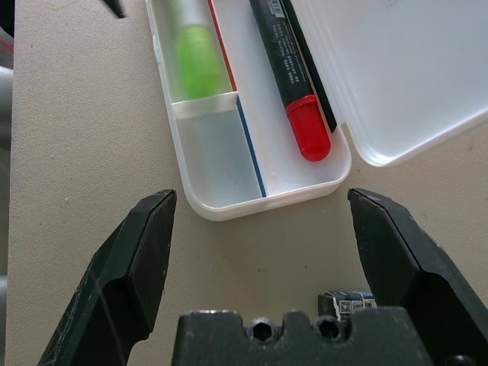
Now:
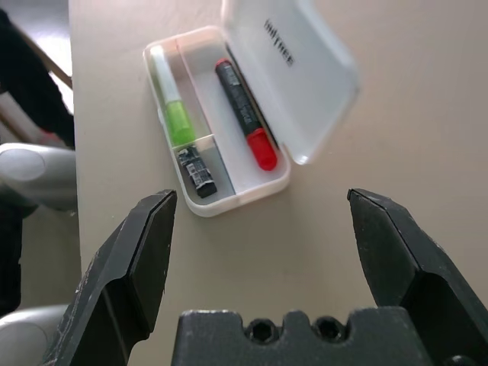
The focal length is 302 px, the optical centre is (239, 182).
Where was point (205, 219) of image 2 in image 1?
[215, 222]
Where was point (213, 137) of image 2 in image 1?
[236, 96]
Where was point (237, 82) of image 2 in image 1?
[282, 14]
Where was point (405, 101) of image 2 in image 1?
out of view
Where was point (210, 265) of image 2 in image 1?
[214, 298]
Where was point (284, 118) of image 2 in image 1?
[353, 86]
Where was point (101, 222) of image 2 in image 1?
[49, 206]
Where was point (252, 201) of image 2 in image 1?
[283, 205]
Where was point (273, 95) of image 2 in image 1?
[339, 46]
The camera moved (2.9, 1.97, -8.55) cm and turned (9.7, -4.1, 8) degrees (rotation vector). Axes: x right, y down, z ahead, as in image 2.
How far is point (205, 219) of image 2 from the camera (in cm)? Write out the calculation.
Same point in image 1: (215, 222)
Lens distortion: small
Without the rotation = (215, 222) rotated by (-9.7, 4.1, -8) degrees = (246, 277)
Disparity in y = 277 - 219 = 58 px
Pixels from centre = 277 - 182 = 95 px
Depth = (focal length * move down - pixels from centre * move ahead) / disparity = (302 * 1.97 - 95 * (-8.55)) / 58 = (594.94 - (-812.25)) / 58 = 1407.19 / 58 = 24.3 cm
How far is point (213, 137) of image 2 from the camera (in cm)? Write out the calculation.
Same point in image 1: (236, 96)
Lens distortion: small
Without the rotation = (236, 96) rotated by (-9.7, 4.1, -8) degrees = (249, 149)
Disparity in x = 249 - 213 = 36 px
Pixels from centre = 249 - 239 = 10 px
Depth = (focal length * move right - pixels from centre * move ahead) / disparity = (302 * 2.9 - 10 * (-8.55)) / 36 = (875.8 - (-85.5)) / 36 = 961.3 / 36 = 26.7 cm
